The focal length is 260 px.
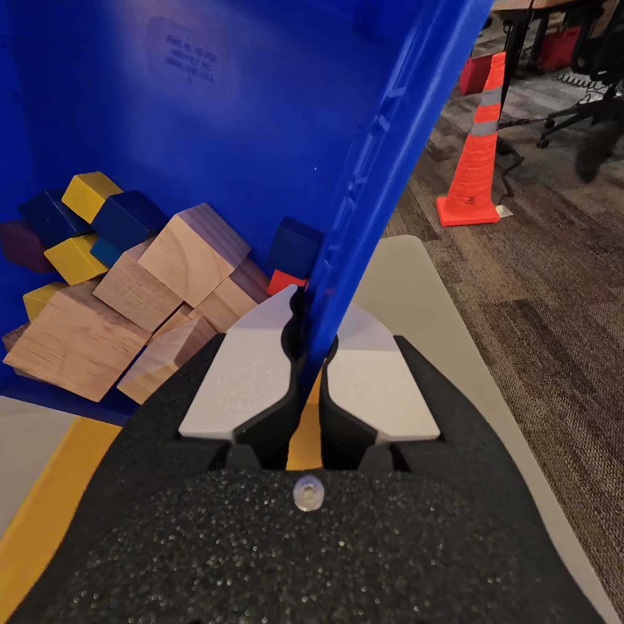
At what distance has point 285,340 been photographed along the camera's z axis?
0.094 metres

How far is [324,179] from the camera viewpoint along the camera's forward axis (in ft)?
0.500

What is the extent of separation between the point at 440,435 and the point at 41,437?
1.574ft

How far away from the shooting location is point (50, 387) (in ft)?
0.581

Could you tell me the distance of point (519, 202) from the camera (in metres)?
1.556

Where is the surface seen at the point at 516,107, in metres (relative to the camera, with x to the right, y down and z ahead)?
(1.958, -1.961, 2.505)

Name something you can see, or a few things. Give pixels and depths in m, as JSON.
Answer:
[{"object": "orange traffic cone", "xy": [476, 162], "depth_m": 1.333}, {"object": "office chair", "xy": [587, 111], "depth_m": 1.764}, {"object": "grey-brown carpet floor", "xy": [526, 304], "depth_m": 1.102}]

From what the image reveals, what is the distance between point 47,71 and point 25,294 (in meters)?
0.126

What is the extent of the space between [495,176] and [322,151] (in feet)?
7.290

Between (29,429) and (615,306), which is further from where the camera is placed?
(615,306)

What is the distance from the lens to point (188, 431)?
0.063 metres

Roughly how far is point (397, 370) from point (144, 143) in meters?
0.184

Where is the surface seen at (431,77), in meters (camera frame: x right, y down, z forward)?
(0.027, -0.054, 0.060)

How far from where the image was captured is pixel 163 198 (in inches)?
6.46

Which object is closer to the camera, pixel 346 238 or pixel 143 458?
pixel 143 458

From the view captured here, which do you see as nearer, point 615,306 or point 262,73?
point 262,73

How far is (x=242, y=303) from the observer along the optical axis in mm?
149

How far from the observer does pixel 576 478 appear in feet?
2.354
